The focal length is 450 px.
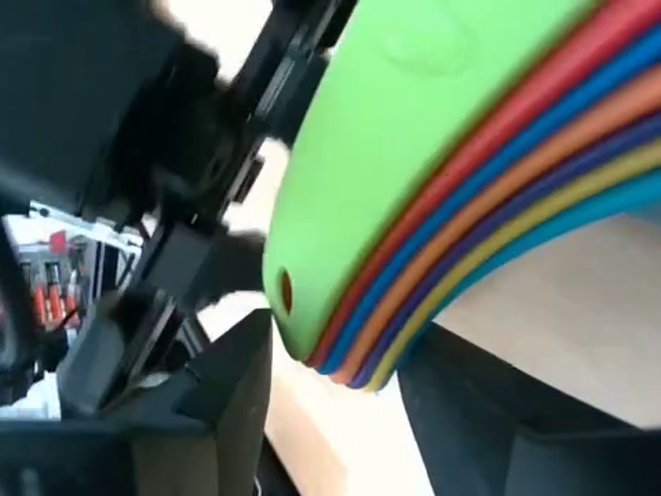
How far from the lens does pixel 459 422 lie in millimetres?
75

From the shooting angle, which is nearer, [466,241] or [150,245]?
[466,241]

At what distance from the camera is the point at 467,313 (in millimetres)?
157

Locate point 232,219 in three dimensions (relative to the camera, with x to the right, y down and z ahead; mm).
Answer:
(-67, -19, 298)

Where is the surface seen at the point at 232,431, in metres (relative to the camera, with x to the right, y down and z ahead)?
(-0.014, 0.025, 0.061)

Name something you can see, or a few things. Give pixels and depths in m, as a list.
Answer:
- stacked handles [322,350]: 0.084 m

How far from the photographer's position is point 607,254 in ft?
0.405

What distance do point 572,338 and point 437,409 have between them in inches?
2.68

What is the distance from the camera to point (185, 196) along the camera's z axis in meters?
0.139

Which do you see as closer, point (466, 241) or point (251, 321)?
point (466, 241)

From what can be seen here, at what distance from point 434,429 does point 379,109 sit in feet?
0.190

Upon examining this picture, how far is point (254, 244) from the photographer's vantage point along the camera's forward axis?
15.0 centimetres

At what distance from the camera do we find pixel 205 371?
0.228 ft

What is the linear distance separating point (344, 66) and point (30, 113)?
82 mm

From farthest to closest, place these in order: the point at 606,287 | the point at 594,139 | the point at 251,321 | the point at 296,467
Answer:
the point at 296,467 → the point at 606,287 → the point at 251,321 → the point at 594,139

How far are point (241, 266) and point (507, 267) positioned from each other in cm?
8.4

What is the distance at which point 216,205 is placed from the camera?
15.3 centimetres

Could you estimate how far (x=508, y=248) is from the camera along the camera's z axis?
6.9 centimetres
